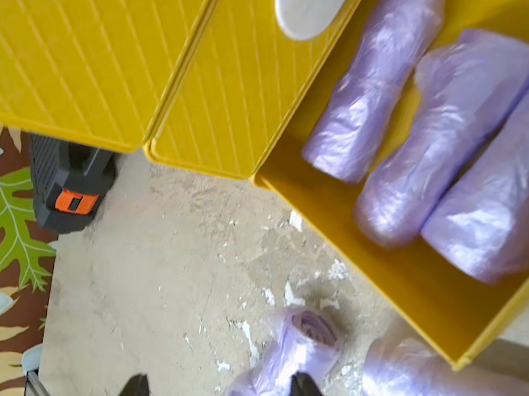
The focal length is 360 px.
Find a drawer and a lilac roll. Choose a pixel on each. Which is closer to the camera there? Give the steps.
Drawer: pixel (248, 74), depth ≈ 16.9 cm
Lilac roll: pixel (404, 23), depth ≈ 19.5 cm
Depths: 16.9 < 19.5
Answer: drawer
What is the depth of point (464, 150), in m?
0.172
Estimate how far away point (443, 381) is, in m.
0.169
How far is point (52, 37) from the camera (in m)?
0.120
